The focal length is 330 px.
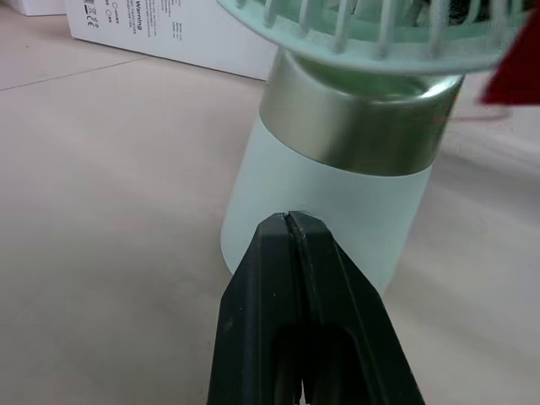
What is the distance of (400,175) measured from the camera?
0.104 metres

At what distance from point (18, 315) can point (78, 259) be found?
0.026 metres

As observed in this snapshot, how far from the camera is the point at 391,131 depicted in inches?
3.72

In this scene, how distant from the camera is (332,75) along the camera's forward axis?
0.291 feet

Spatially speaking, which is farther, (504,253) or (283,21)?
(504,253)

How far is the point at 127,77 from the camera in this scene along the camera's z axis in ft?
0.914

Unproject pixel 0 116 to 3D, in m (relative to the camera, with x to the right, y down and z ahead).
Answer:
(-0.164, -0.051, 0.199)

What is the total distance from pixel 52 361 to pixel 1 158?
122 mm

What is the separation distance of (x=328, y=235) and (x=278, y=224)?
15 mm

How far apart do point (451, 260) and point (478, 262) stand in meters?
0.015

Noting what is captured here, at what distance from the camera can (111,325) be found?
11.0 cm

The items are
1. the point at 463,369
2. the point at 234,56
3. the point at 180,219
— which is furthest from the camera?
the point at 234,56

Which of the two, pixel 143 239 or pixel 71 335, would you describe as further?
pixel 143 239

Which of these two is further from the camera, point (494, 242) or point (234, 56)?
point (234, 56)

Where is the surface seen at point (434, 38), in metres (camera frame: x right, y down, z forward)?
(0.033, -0.033, 0.065)

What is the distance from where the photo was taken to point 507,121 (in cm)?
34.6

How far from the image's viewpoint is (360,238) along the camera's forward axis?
0.357 feet

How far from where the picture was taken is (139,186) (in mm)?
168

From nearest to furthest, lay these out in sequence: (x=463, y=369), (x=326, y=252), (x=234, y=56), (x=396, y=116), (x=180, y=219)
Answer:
(x=326, y=252) → (x=396, y=116) → (x=463, y=369) → (x=180, y=219) → (x=234, y=56)

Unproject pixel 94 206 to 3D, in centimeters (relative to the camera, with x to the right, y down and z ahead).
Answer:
(-8.1, 0.2, 15.2)

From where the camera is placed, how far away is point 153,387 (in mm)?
97

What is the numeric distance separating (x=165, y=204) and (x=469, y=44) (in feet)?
0.443

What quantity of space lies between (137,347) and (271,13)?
0.342 feet
